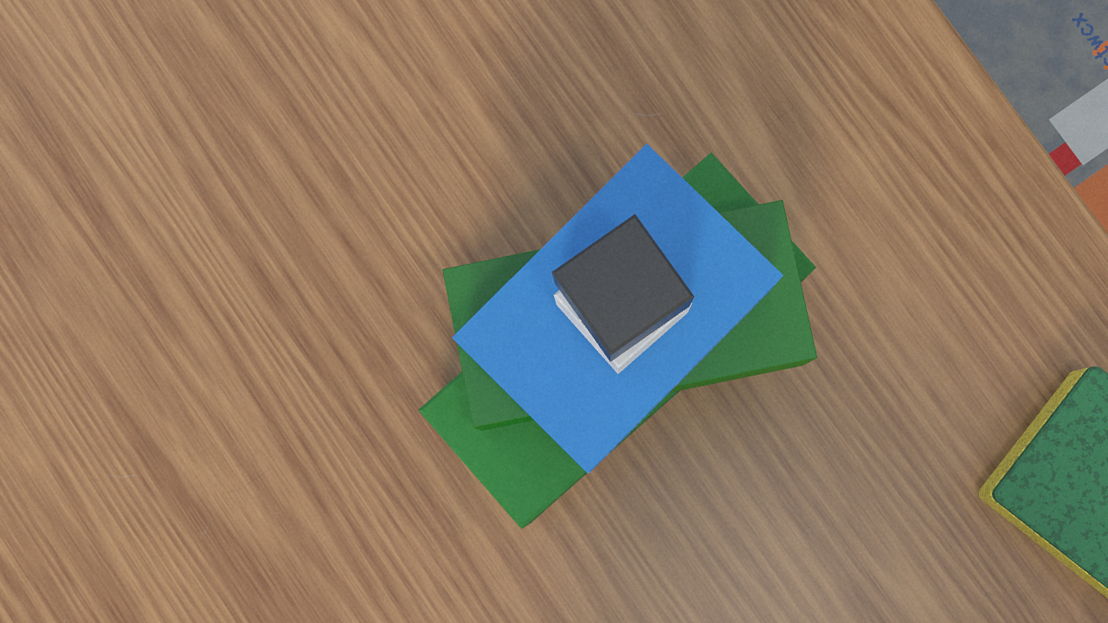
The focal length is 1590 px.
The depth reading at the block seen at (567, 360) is 511 mm.
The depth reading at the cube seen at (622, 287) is 453 mm.
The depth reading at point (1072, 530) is 633 mm.
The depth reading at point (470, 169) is 686 mm.
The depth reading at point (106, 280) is 687 mm.
